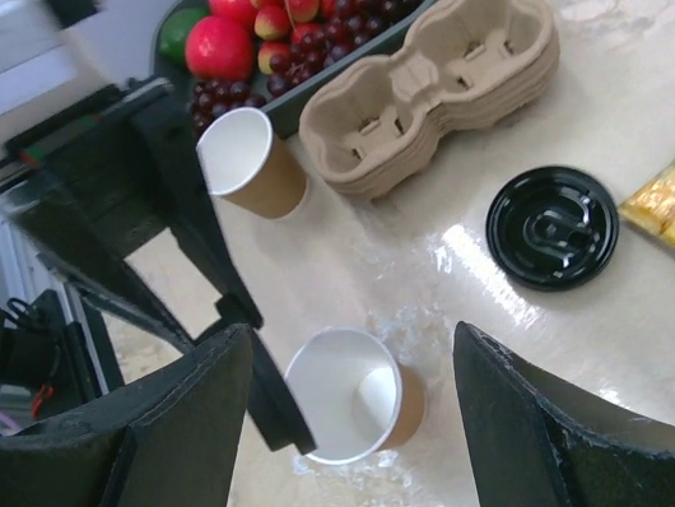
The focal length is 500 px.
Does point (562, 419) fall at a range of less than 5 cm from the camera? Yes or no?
No
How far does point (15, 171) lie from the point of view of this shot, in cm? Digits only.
19.3
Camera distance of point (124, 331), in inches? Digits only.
22.7
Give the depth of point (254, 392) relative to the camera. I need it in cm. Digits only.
22.0
